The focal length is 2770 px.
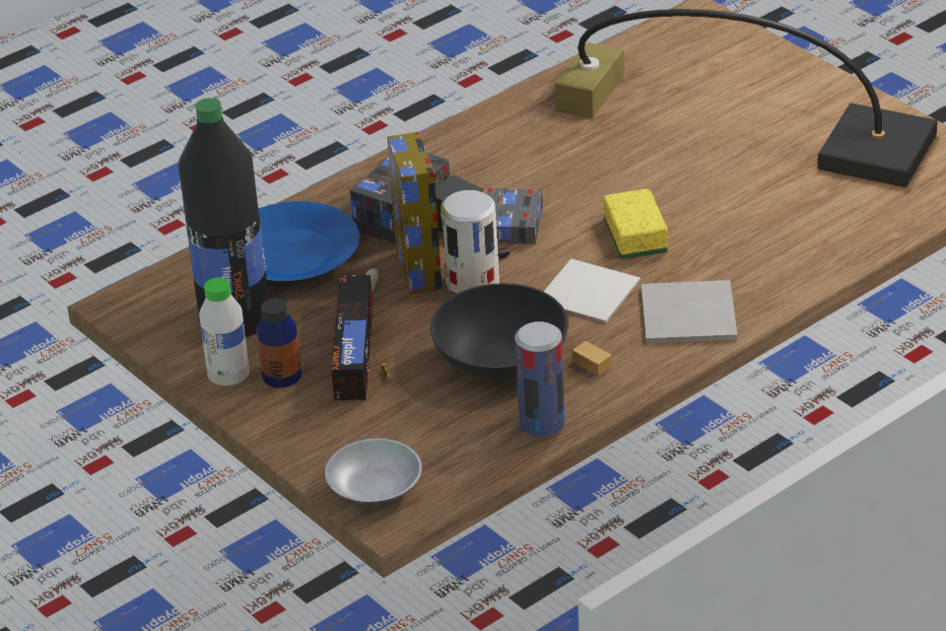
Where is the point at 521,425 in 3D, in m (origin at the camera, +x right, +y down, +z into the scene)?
(0.056, 0.127, 3.192)

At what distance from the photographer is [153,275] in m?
3.480

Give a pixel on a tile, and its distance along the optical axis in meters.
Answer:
[689, 312], 3.352 meters

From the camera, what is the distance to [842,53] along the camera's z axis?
3572 mm

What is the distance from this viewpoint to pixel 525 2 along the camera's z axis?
221.47 inches

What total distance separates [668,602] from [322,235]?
0.930m

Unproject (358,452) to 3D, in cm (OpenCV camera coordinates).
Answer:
(-13.1, 15.6, 316.0)

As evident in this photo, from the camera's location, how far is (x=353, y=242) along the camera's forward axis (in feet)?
11.428

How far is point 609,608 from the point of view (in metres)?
2.711

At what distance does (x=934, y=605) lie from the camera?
123.32 inches

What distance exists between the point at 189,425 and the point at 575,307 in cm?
137.2

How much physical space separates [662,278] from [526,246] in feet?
0.605

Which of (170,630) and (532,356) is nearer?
(532,356)

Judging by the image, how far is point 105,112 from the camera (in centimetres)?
537.3

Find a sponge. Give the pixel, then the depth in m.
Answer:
(636, 224), 3.454 m

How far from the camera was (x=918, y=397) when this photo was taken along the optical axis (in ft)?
9.595

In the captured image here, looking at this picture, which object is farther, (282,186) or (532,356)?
(282,186)

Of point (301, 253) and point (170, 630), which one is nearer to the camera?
point (301, 253)

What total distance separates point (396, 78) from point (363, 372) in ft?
7.382
